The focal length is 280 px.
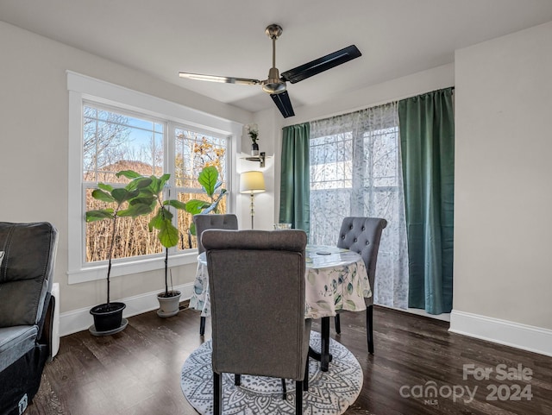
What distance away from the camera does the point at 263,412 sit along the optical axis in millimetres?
1544

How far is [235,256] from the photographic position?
1.23 metres

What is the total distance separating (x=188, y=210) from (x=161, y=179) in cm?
49

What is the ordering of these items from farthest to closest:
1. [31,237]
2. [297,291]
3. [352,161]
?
[352,161], [31,237], [297,291]

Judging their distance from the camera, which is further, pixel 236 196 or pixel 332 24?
pixel 236 196

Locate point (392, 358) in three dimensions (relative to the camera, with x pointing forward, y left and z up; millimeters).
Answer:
(2127, -902, -1165)

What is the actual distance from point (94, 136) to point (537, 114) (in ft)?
13.5

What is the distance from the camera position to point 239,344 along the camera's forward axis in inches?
50.9

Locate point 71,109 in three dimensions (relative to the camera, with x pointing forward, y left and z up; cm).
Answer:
(259, 192, 92)

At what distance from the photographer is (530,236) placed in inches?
91.2

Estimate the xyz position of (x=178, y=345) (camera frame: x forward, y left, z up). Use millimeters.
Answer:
(2340, 831, -1171)

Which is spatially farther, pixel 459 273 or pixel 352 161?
pixel 352 161

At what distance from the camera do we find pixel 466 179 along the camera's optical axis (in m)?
2.61

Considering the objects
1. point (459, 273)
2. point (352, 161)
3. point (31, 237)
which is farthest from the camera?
point (352, 161)

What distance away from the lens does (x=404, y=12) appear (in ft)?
6.93

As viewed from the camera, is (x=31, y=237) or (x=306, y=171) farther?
(x=306, y=171)

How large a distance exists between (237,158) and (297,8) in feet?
7.97

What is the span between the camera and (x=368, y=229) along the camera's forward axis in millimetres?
2346

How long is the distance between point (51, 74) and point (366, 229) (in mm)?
3117

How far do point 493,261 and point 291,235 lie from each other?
2.34 meters

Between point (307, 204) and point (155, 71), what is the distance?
245 centimetres

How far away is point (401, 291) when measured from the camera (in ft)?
10.3

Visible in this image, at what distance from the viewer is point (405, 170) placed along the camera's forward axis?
3072 millimetres
